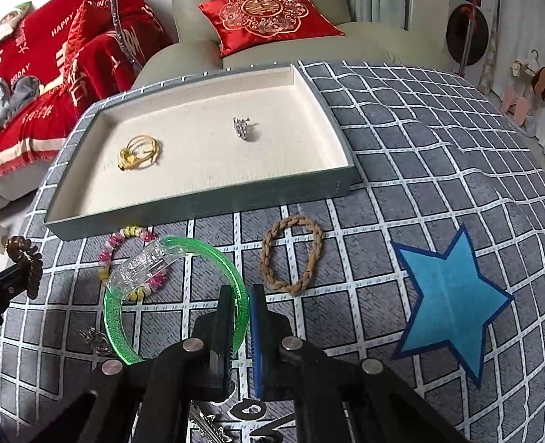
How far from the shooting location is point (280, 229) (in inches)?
8.03

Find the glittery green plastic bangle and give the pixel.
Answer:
[178, 299]

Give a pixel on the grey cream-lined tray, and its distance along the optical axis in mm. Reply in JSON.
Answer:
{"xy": [348, 175], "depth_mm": 197}

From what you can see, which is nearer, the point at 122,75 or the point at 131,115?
the point at 131,115

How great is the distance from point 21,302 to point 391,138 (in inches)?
17.66

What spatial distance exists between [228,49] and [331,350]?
2.790 ft

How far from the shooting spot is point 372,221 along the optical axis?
0.203 meters

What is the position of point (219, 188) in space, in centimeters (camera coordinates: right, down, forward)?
(-3.8, -2.4, 18.8)

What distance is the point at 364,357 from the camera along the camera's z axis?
14.7 centimetres

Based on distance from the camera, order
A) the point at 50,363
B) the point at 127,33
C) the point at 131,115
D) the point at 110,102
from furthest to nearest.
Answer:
the point at 127,33, the point at 110,102, the point at 131,115, the point at 50,363

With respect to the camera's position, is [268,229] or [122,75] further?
[122,75]

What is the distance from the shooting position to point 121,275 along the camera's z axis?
125 mm

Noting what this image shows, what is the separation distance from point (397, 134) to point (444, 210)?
0.346ft

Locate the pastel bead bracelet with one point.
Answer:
(127,261)

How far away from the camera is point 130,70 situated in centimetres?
65.2

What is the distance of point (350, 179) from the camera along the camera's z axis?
20.1 cm

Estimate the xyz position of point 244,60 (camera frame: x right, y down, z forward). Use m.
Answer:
(-0.067, -0.464, 0.649)

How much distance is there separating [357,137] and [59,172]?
38.7 centimetres

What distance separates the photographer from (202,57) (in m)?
0.631

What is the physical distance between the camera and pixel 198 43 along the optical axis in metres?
0.730
